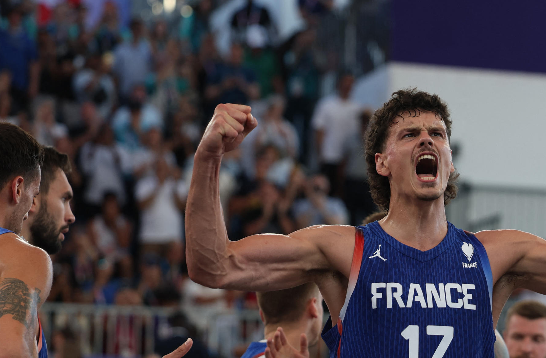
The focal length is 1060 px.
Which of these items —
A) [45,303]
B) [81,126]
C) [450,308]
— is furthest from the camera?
[81,126]

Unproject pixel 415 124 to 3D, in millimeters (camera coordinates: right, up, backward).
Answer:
(586, 223, -4355)

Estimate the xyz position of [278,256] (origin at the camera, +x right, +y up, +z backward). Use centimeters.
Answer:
(2, -30, -404)

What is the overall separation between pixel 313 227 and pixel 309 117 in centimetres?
1142

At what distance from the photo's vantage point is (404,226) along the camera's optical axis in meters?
4.23

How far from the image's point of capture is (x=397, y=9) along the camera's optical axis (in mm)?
14987

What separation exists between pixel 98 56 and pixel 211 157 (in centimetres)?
1081

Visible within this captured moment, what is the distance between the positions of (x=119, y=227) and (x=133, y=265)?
1.55ft

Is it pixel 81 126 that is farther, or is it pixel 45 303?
pixel 81 126

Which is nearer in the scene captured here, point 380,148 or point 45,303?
point 380,148

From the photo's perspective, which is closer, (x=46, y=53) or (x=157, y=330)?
(x=157, y=330)

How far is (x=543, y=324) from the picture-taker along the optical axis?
20.0 feet

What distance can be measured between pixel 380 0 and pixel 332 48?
5.17 feet

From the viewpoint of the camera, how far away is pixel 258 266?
401cm

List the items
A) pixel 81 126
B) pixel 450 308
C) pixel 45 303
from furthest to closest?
pixel 81 126, pixel 45 303, pixel 450 308

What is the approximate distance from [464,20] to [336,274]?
1172cm

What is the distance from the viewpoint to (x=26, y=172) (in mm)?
4223

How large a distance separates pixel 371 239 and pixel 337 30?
12550mm

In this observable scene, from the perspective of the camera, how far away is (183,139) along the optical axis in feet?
44.6

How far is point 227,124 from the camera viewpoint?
3.77 meters

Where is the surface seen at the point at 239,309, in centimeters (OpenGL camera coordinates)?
(-35, -140, -1145)

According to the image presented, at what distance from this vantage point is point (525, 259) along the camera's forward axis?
4.24 metres

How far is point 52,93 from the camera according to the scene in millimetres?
13609
